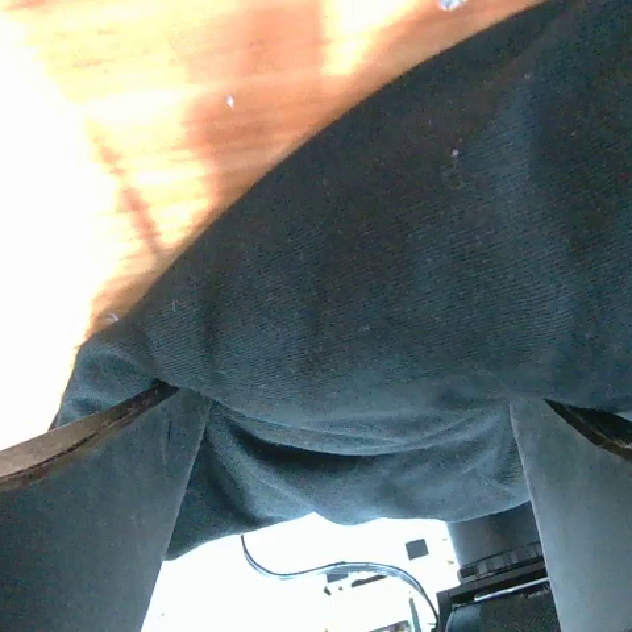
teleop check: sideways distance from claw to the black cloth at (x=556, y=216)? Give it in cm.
That's 3.7 centimeters right.
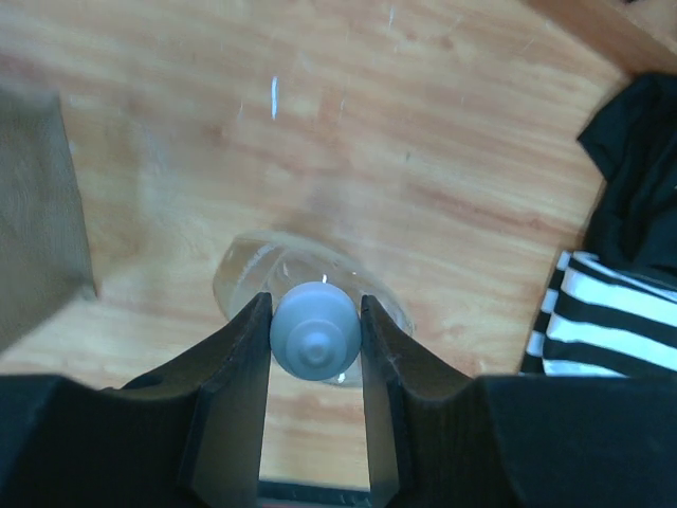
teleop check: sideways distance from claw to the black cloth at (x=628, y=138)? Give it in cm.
That's 23.9 centimeters right.
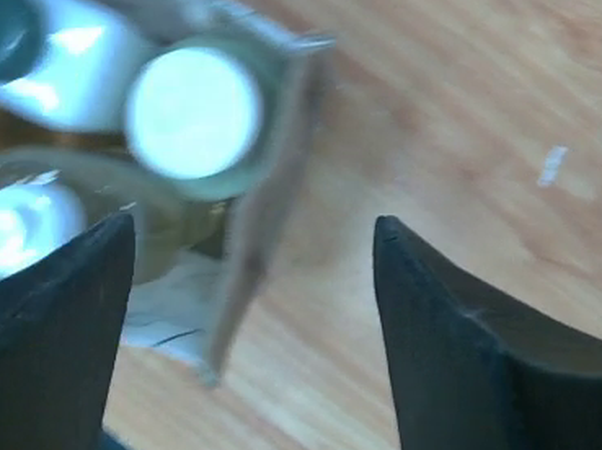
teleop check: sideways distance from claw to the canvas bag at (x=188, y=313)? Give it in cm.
That's 3.1 centimeters left.
